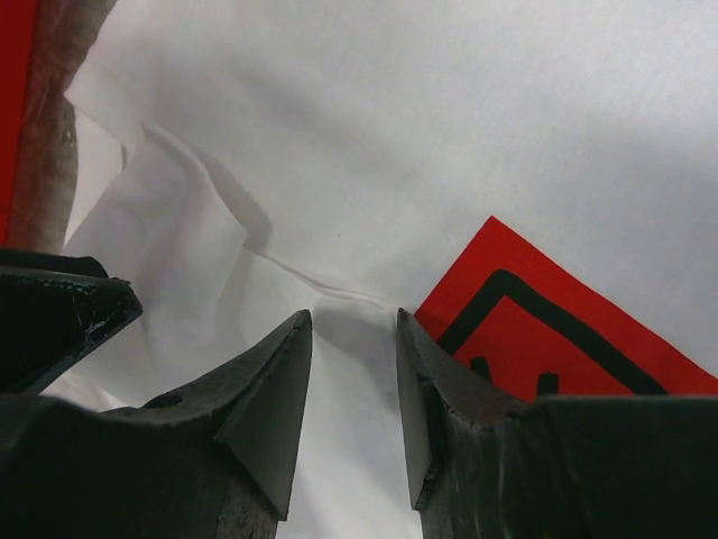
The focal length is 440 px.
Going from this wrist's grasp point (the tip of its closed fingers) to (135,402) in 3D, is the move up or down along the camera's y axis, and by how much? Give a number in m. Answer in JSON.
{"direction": "down", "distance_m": 0.037}

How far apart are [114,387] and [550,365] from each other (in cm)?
16.6

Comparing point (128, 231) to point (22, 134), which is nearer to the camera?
point (128, 231)

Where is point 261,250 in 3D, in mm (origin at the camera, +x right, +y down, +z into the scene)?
(-41, -6, 171)

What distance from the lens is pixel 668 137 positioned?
0.355 ft

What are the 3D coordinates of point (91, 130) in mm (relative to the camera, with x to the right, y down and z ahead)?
(-124, -61, 195)

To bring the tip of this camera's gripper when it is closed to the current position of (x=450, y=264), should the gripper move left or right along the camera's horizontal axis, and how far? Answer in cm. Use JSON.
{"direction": "right", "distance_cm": 3.1}

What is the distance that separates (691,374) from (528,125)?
3.17 inches

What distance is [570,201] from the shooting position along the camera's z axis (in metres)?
0.12

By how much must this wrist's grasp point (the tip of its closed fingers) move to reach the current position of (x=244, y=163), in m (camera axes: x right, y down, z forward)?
(-0.041, -0.057, 0.016)

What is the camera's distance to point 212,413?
6.6 centimetres

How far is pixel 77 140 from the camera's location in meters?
0.20

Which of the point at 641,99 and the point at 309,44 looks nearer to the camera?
the point at 641,99

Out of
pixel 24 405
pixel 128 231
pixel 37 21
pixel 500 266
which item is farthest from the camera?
pixel 37 21

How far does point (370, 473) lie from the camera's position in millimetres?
172

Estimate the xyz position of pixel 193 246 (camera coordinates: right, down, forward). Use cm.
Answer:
(-6.2, -0.7, 15.5)

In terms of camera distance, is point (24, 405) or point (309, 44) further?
point (309, 44)

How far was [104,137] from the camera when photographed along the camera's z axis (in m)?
0.19

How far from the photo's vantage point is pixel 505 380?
0.461ft

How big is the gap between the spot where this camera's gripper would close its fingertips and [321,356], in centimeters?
3.0

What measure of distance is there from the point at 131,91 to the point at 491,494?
7.65 inches

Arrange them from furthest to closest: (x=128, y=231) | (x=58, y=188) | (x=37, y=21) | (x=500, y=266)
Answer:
(x=58, y=188) > (x=37, y=21) > (x=128, y=231) > (x=500, y=266)

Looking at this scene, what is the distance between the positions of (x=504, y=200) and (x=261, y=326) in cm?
10.7

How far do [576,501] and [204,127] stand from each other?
17.4 centimetres

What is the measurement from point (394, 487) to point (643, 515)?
0.16 metres

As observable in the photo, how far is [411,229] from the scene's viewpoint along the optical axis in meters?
0.14

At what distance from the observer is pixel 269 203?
0.17 metres
